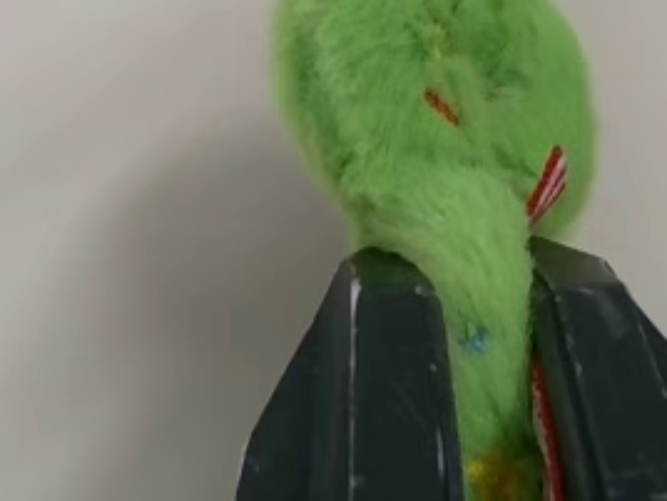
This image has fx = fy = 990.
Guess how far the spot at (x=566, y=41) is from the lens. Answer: I'd say 4.3 in.
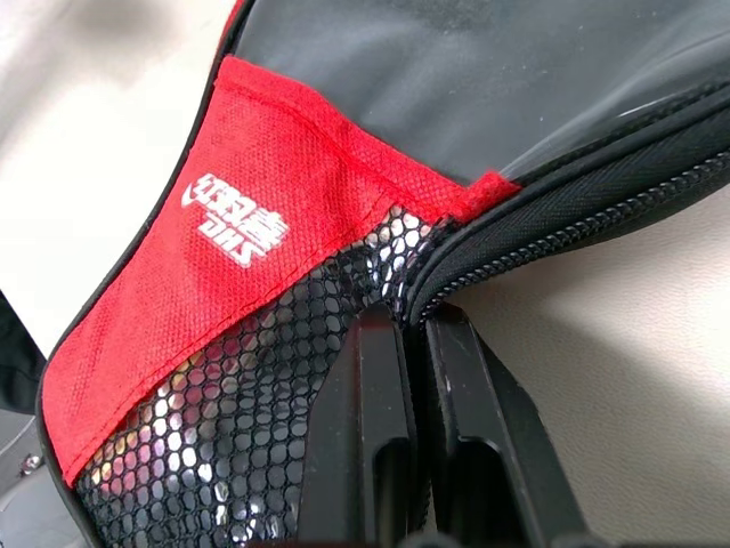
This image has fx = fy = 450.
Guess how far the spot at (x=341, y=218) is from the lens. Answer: I'd say 4.0 in.
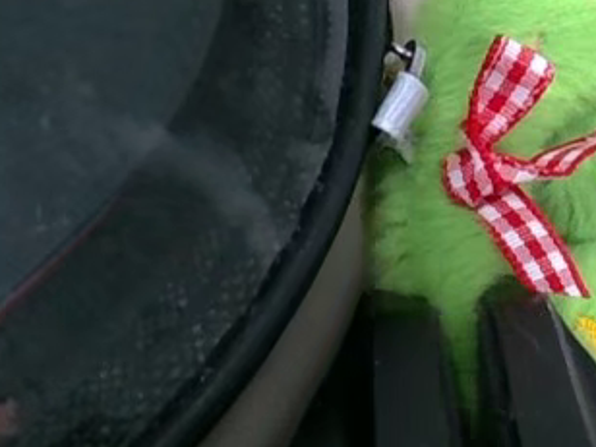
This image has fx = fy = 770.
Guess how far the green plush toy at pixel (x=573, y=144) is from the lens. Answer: I'd say 3.7 in.
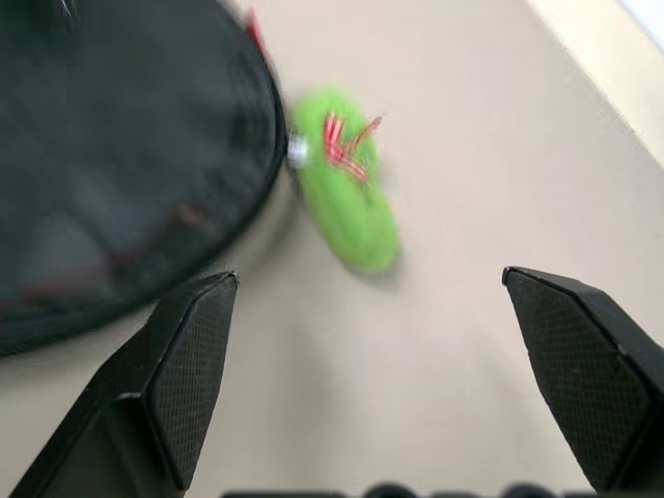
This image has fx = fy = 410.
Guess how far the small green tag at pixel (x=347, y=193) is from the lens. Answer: I'd say 7.3 in.
